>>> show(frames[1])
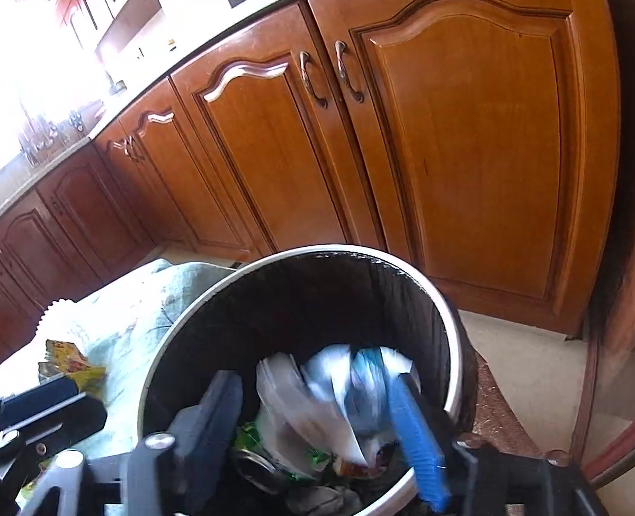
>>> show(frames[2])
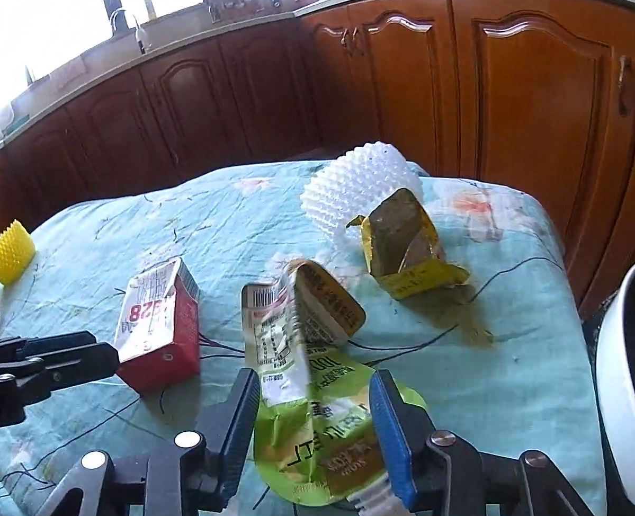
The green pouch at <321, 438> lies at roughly 10.3cm from the camera.
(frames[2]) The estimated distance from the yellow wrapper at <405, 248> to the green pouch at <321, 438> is 10.0cm.
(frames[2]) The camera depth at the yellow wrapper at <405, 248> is 16.1cm.
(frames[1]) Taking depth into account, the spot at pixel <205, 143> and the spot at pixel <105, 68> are 168.5cm apart.
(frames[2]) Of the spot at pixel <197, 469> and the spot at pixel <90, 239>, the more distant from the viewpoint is the spot at pixel <90, 239>.
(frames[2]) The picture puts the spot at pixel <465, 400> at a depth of 12.6cm.
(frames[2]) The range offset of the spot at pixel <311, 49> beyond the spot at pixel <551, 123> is 66.9cm.
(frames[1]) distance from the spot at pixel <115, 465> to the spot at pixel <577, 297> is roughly 65.7cm
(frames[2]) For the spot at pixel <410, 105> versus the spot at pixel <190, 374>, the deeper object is the spot at pixel <410, 105>.
